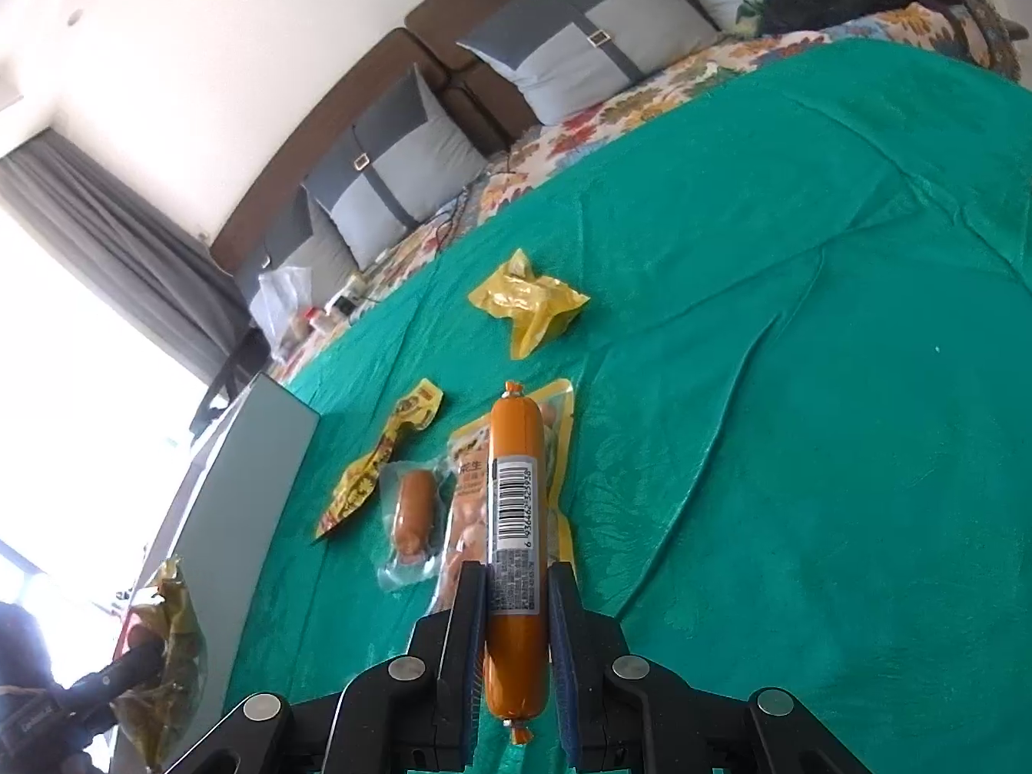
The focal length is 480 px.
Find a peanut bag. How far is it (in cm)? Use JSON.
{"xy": [469, 475], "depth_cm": 24.3}
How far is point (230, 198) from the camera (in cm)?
150.0
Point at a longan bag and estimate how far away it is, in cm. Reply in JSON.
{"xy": [172, 669], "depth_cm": 20.2}
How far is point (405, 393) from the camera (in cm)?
43.3
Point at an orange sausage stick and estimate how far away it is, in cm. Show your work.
Pixel: (513, 499)
Edges: (487, 563), (547, 563)
Apparent size = 547 - 487 = 60 px
Physical size ~ 1.5 cm
Depth = focal length * physical size / apparent size = 480 * 1.5 / 60 = 12.0 cm
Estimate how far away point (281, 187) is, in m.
1.403
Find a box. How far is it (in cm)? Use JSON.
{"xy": [238, 469], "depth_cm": 47.2}
